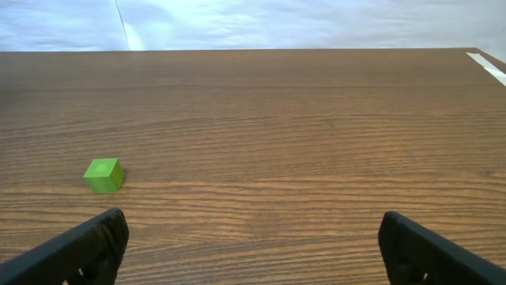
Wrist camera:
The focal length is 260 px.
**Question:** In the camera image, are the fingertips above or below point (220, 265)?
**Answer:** Above.

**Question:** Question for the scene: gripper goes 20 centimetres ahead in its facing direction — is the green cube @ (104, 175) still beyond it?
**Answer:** No.

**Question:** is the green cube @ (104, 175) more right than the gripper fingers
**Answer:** No.

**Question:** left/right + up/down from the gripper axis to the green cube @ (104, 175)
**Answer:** 15.5 centimetres left; 8.0 centimetres down.

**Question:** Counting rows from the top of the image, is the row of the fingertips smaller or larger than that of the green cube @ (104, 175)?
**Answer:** Larger.

